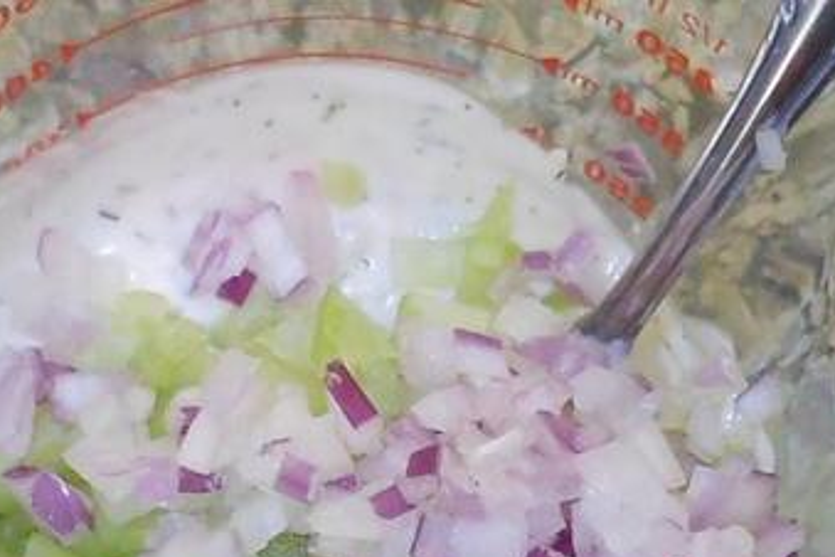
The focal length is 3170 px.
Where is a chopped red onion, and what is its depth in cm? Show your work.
Pixel: (13, 400)
Endpoints: (8, 454), (18, 351)
Size in the image = sqrt((18 - 8)^2 + (454 - 351)^2) = 103 px
True size ≈ 1.0 cm
Distance from the camera = focal length * true size / size in the image = 3170 * 1.0 / 103 = 30.8 cm
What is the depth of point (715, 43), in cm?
30.8
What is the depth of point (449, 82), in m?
0.326
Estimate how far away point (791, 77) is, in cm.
27.5
